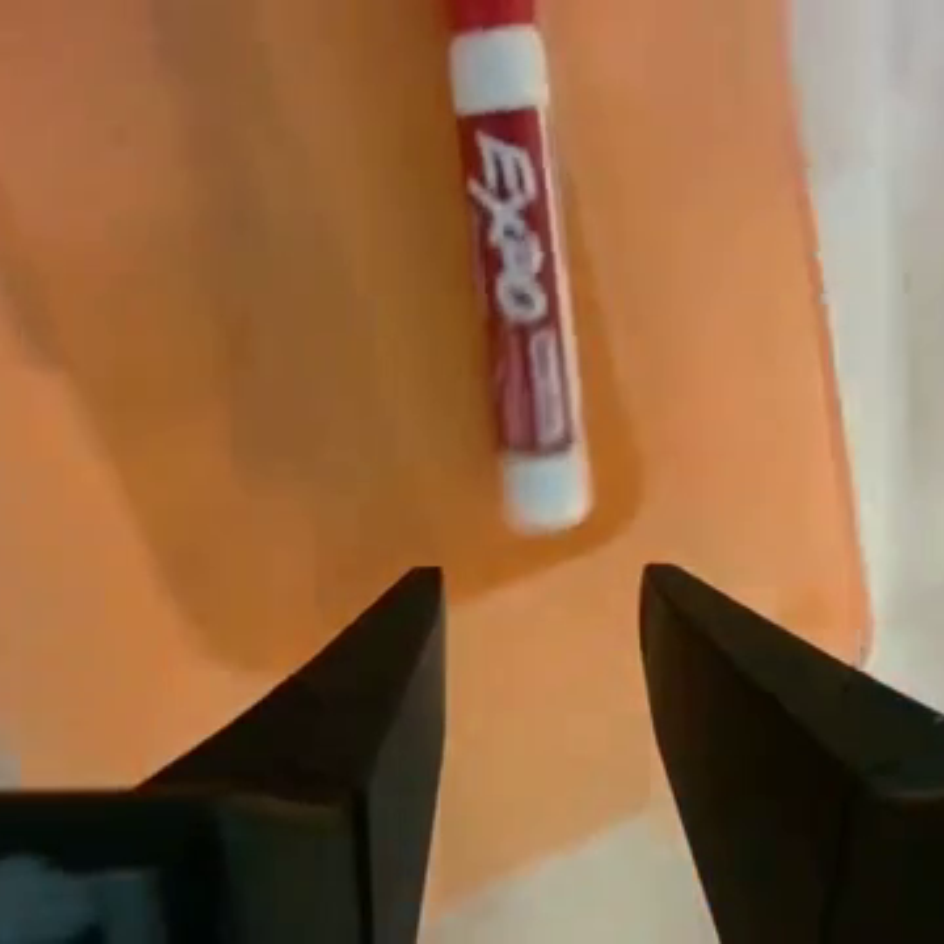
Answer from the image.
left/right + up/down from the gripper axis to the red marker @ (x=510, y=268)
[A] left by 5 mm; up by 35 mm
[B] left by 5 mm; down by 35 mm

A

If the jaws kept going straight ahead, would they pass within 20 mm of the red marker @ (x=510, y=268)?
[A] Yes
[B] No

B

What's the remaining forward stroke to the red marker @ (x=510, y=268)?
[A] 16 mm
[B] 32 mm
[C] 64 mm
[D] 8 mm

C

